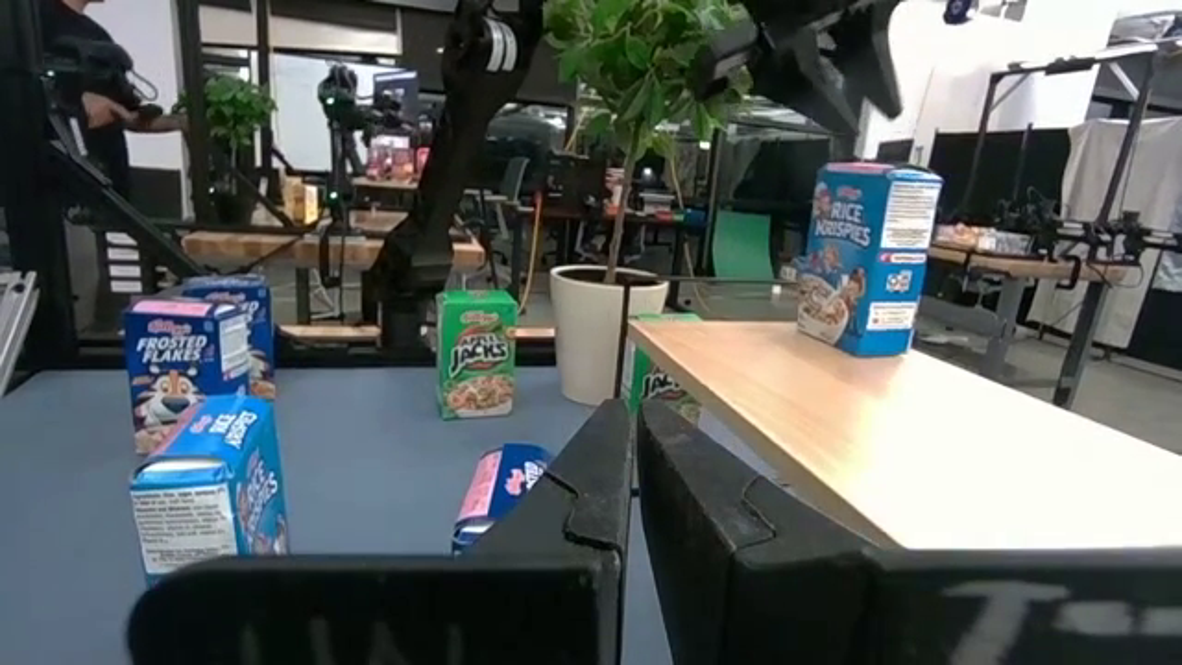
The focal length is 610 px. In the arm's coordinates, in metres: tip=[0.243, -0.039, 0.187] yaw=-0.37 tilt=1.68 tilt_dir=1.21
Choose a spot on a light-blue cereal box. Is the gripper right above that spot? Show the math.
Light-blue cereal box: at (868, 259)
Going straight down, the gripper lands: below the image
Gap right in the image ≈ 0.163 m
Gap up in the image ≈ 0.277 m
Image right, in the arm's axes = (cos(yaw), sin(yaw)) = (cos(-0.37), sin(-0.37)) = (0.932, -0.362)
Image up, in the arm's axes = (-sin(yaw), cos(yaw)) = (0.362, 0.932)
Move = gap right × image right + gap up × image up = 0.163 × (0.932, -0.362) + 0.277 × (0.362, 0.932) = (0.252, 0.199) m
New position = tip + move = (0.243, -0.039) + (0.252, 0.199) = (0.495, 0.160) m
Length of the move = √(0.252² + 0.199²) = 0.321 m
Lined up (within 0.02 m)? 0.321 ≥ 0.02, so no
